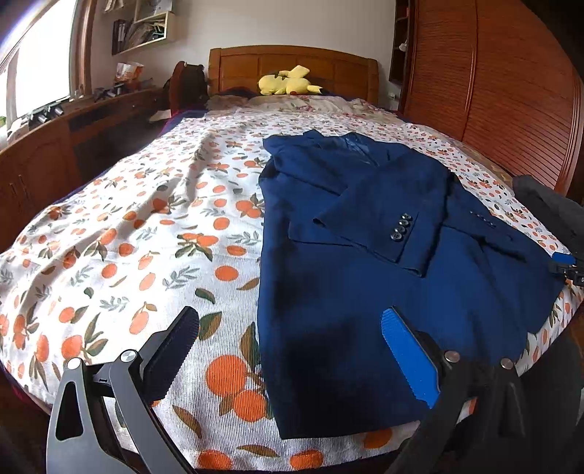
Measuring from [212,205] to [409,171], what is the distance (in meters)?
0.373

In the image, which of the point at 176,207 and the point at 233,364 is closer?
the point at 233,364

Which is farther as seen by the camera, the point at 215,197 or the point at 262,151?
the point at 262,151

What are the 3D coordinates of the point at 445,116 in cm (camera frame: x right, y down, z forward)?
(97.9, -81.5, 99.9)

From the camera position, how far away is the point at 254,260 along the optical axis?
215 mm

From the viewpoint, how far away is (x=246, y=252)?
22.7cm

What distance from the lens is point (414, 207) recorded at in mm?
273

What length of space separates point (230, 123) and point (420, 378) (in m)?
0.977

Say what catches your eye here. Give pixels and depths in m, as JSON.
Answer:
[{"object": "wooden headboard", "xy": [292, 63], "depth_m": 1.420}, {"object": "bare bedspread", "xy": [120, 233], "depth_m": 0.220}, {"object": "yellow plush toy", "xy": [288, 82], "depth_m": 1.381}]

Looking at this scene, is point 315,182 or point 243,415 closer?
point 243,415

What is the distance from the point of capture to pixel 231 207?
298 mm

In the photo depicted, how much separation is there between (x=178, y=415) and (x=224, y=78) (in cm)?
205.0

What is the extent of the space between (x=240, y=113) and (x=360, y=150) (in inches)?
32.12

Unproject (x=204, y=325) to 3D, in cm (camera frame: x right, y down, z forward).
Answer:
(-5.7, 5.3, 13.6)

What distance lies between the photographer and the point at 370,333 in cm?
14.4

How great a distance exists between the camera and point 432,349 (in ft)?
0.214

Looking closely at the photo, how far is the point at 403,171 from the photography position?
392mm

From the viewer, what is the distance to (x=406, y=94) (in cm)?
133.7
